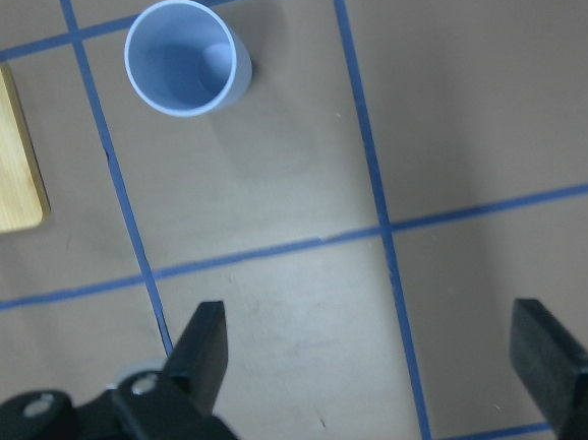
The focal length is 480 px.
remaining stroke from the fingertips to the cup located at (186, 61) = 0.280 m
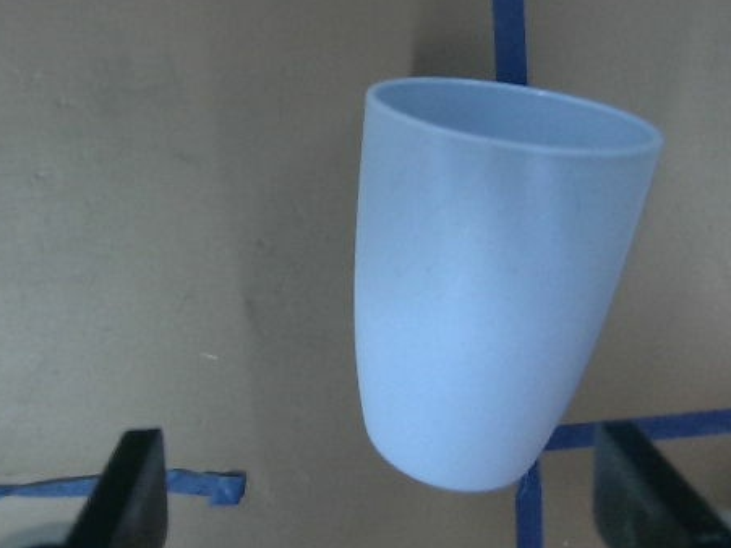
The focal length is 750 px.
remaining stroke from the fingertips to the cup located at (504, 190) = 0.025 m
